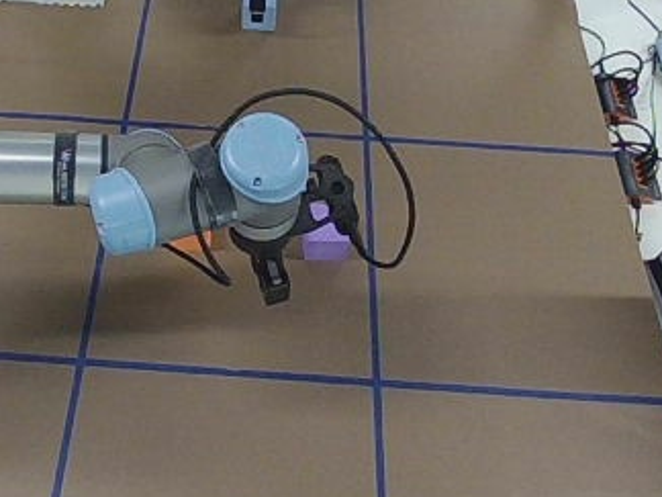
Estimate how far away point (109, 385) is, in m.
1.002
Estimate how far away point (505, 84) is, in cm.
130.3
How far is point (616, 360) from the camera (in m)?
1.021
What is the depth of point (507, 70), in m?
1.318
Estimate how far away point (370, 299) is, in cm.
106.9
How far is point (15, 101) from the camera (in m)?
1.275
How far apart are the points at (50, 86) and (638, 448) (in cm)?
101.5
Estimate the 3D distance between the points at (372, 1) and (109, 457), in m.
0.913
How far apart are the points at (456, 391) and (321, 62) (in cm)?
59.2
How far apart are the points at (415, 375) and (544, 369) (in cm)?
17.5
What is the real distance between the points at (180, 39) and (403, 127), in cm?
42.2
